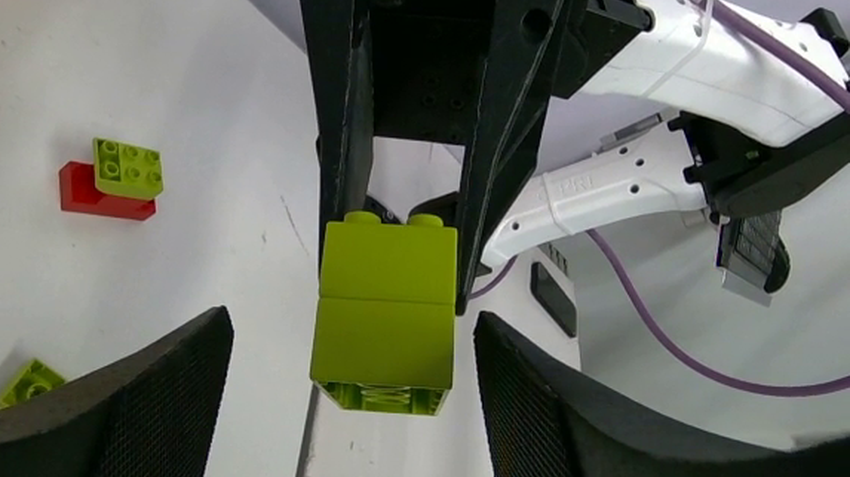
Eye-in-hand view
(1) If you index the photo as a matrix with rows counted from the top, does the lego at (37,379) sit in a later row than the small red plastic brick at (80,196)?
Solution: yes
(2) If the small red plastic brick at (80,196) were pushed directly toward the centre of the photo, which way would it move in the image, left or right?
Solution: right
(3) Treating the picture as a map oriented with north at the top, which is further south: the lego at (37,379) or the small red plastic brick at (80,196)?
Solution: the lego
